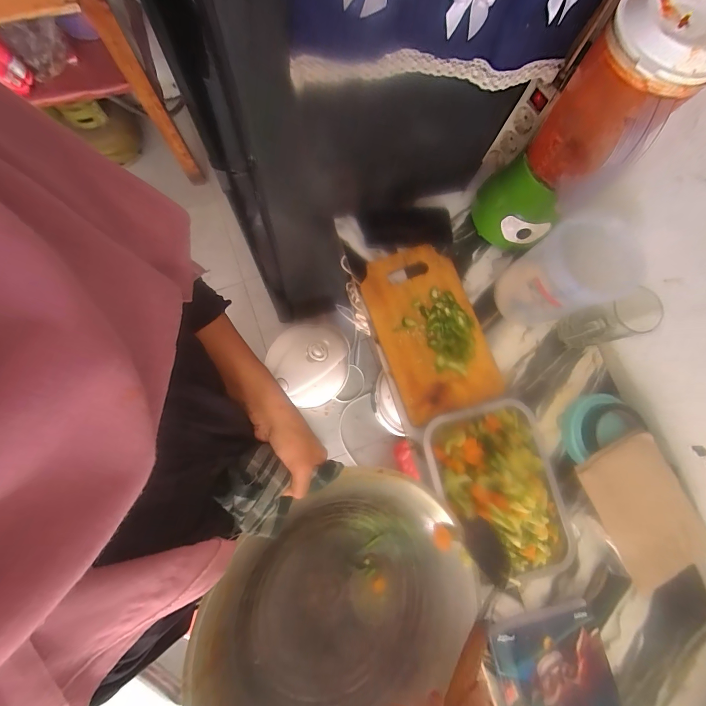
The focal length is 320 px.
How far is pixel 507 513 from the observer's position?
435 millimetres

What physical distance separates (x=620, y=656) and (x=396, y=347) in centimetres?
57.7

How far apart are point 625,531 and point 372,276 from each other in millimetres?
551

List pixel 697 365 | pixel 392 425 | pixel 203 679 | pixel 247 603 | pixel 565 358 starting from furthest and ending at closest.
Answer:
pixel 392 425, pixel 565 358, pixel 697 365, pixel 247 603, pixel 203 679

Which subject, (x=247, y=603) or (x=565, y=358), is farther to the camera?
(x=565, y=358)

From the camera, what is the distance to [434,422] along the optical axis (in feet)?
1.67

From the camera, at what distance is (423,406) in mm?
529

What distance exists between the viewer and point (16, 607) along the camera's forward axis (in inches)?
4.52

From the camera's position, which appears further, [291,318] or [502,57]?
[291,318]

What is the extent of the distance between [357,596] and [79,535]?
1.506 feet

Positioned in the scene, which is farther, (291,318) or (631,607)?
(291,318)

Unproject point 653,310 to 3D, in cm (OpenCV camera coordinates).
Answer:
(45.1, -6.4, 48.6)

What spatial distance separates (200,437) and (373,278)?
40.9 cm

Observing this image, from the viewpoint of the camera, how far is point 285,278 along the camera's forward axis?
1107mm

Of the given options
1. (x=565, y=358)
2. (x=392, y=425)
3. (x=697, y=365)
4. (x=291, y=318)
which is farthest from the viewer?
(x=291, y=318)

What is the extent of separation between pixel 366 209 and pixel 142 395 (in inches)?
21.77

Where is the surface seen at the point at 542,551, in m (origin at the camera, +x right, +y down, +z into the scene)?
(0.274, 0.286, 0.467)

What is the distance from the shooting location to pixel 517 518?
430 mm

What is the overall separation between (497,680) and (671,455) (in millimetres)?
426

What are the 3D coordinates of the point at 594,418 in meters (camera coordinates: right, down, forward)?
(0.400, 0.109, 0.536)

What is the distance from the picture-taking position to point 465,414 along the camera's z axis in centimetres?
50.8

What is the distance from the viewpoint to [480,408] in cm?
51.4

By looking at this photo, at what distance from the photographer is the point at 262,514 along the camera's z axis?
330 mm
